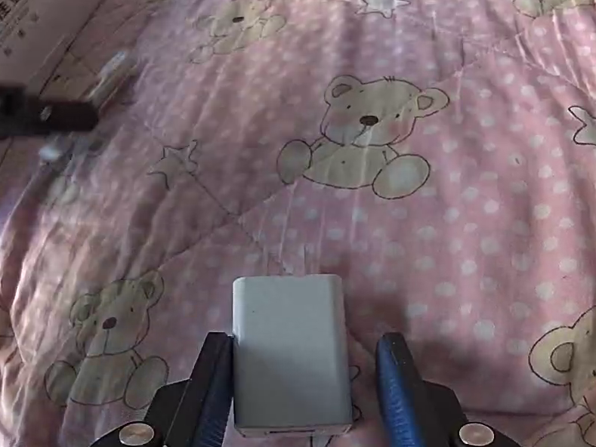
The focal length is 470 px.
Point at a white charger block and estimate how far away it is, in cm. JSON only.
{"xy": [291, 340], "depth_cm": 11.5}
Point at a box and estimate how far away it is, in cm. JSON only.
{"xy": [5, 20], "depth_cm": 28.5}
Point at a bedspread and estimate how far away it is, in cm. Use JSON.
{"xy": [547, 64], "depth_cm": 15.7}
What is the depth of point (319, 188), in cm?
16.8
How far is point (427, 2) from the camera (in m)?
0.202
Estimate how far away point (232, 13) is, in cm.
26.3
